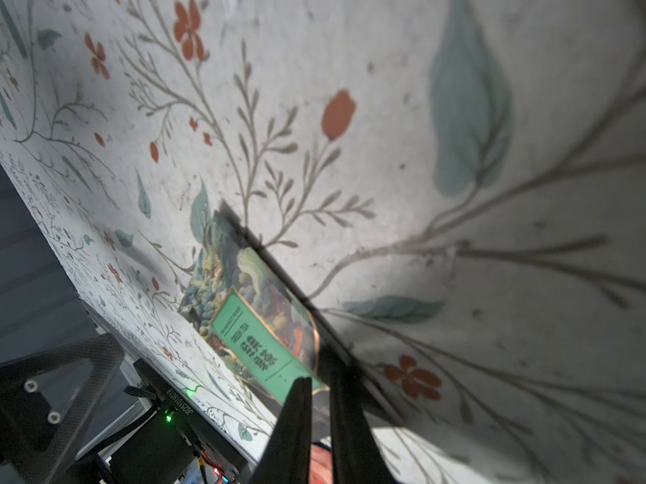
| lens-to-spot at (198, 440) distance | 28.6 cm |
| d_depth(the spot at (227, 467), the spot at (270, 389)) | 14.2 cm |
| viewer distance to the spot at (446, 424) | 7.6 cm |
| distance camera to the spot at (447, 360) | 6.6 cm |
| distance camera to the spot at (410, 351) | 7.2 cm |
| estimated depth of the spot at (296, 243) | 7.9 cm |
